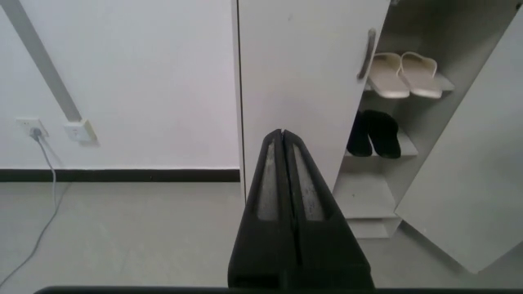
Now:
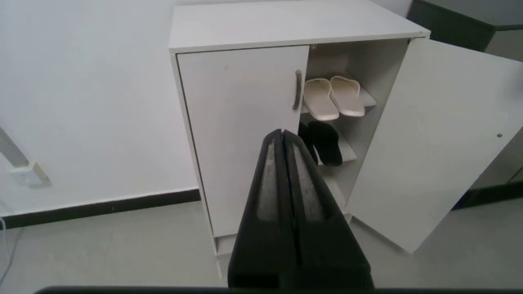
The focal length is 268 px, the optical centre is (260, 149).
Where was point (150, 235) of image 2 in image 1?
[183, 209]
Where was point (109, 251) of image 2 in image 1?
[142, 217]
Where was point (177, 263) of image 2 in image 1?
[206, 241]
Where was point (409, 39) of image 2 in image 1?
[518, 3]
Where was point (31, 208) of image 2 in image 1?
[78, 166]
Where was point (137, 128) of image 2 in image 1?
[185, 95]
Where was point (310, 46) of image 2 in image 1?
[391, 1]
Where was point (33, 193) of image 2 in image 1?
[82, 151]
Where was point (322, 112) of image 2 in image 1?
[389, 88]
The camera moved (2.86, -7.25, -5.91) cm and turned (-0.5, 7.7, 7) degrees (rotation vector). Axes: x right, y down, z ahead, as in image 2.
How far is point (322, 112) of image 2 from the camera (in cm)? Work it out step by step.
Same point in image 1: (389, 88)
Lens distortion: small
Without the rotation = (389, 88) rotated by (0.5, -7.7, -7) degrees = (339, 76)
Disparity in y = 76 − 112 = -36 px
Pixels from centre = 76 − 149 = -73 px
Depth = (focal length × move down − pixels from centre × move ahead) / disparity = (268 × (-7.25) − (-73) × (-5.91)) / (-36) = (-1943 − 431.43) / (-36) = -2374.43 / (-36) = 66.0 cm
